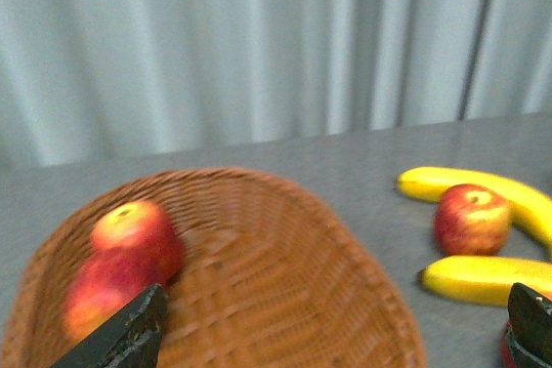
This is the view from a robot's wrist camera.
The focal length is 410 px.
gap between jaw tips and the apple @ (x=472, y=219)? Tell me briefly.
Measured from the fingertips, the apple @ (x=472, y=219) is 302mm away.
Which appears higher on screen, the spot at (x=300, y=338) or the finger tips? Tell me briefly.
In the photo, the finger tips appear higher than the spot at (x=300, y=338).
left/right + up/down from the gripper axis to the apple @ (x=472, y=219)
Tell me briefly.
You'd move 151mm to the right and 124mm down.
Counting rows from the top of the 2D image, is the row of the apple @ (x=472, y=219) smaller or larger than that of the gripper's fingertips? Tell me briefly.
The row number is smaller for the apple @ (x=472, y=219).
